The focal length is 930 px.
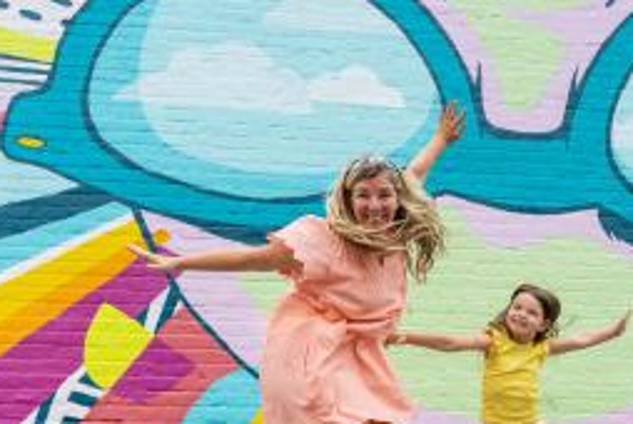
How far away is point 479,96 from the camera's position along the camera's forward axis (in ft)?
20.1

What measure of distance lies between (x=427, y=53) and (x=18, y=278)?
2.93 metres

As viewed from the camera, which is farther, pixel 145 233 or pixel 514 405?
pixel 145 233

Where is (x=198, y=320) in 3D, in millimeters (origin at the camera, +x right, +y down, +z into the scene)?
(-714, 674, 5893)

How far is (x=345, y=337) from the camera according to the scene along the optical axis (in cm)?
382

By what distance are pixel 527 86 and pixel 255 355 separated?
2487 mm

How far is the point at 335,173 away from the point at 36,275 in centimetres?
192

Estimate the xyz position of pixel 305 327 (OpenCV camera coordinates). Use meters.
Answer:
(-0.04, 0.47, 3.77)

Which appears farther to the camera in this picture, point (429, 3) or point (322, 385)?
point (429, 3)

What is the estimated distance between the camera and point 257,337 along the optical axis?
19.2ft

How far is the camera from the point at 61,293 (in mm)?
5963

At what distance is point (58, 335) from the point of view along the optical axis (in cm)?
590

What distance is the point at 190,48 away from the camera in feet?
20.8

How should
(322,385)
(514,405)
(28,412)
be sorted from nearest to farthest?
(322,385) < (514,405) < (28,412)

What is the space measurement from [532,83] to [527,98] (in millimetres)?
111

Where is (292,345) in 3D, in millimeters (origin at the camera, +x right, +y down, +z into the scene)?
(-89, 531, 3734)

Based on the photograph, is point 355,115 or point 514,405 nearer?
point 514,405

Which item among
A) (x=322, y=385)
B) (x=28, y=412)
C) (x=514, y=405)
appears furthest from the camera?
(x=28, y=412)

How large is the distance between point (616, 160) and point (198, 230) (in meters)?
2.74

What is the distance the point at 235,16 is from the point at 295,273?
3.01 metres

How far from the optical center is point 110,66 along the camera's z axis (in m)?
6.31

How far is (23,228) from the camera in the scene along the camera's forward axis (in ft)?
20.0

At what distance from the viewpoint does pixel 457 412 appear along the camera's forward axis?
5.65 meters
